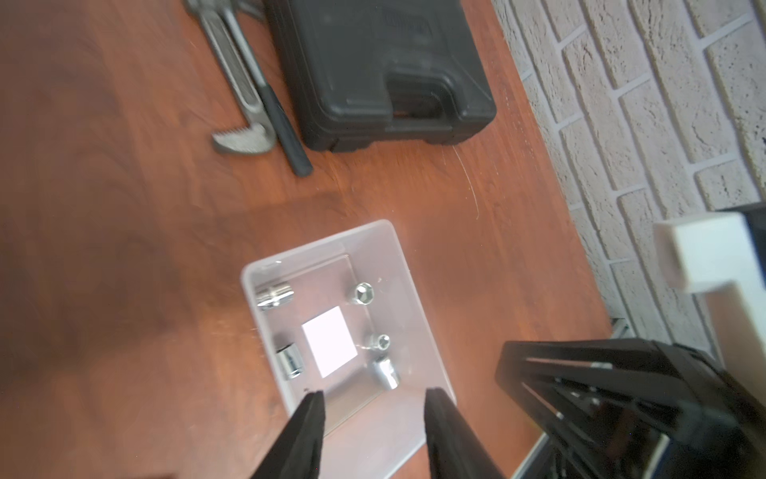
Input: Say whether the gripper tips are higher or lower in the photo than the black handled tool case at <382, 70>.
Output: Lower.
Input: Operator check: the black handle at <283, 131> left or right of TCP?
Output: Left.
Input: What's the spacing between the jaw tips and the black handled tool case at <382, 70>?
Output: Approximately 250 mm.
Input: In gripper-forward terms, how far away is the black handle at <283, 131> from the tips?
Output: Approximately 199 mm.
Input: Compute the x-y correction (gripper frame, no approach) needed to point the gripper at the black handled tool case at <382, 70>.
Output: Right 4 mm; up 111 mm.
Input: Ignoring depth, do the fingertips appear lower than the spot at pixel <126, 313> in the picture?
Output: Yes.
